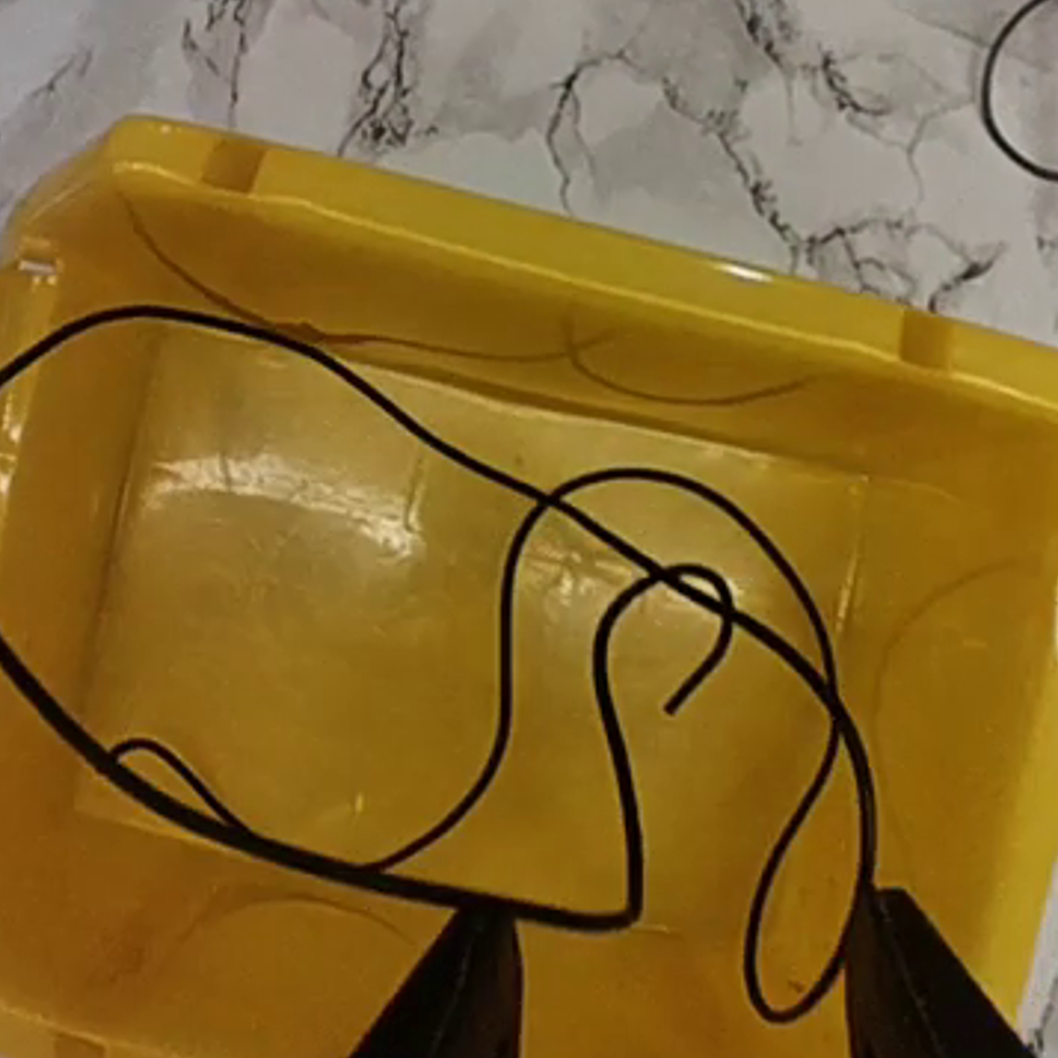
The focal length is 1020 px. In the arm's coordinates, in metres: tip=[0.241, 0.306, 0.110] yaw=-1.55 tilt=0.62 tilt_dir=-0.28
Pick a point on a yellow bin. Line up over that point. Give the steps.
Yellow bin: at (232, 567)
Spot straight below the gripper: (580, 770)
Error right in the picture ≈ -0.065 m
Error up in the picture ≈ 0.038 m
Picture right, in the arm's axes = (cos(yaw), sin(yaw)) = (cos(-1.55), sin(-1.55)) = (0.021, -1.000)
Picture up, in the arm's axes = (-sin(yaw), cos(yaw)) = (1.000, 0.021)
Move = error right · picture right + error up · picture up = -0.065 · (0.021, -1.000) + 0.038 · (1.000, 0.021) = (0.037, 0.066) m
New position = tip + move = (0.241, 0.306) + (0.037, 0.066) = (0.278, 0.372) m
Length of the move = √(0.037² + 0.066²) = 0.076 m
Lined up before the move (within 0.02 m)? 0.076 ≥ 0.02, so no
